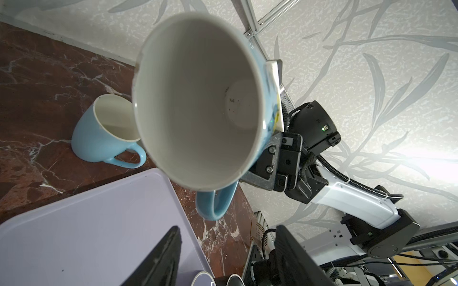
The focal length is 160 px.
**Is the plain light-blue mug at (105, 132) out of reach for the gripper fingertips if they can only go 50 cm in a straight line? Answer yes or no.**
no

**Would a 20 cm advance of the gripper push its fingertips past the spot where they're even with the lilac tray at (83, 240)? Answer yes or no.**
yes

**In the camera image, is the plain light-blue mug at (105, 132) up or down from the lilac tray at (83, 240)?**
up

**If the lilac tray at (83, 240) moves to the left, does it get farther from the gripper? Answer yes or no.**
yes

